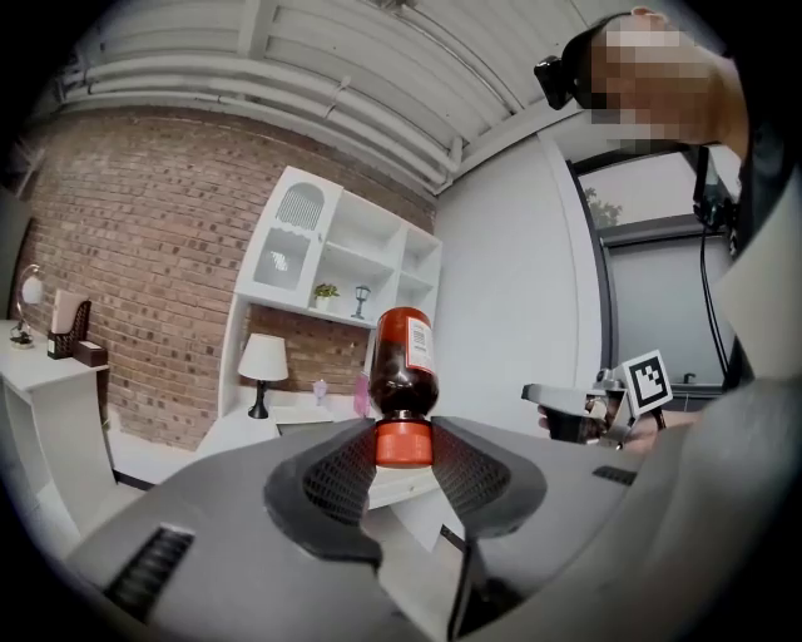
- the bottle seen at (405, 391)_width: 4.2cm
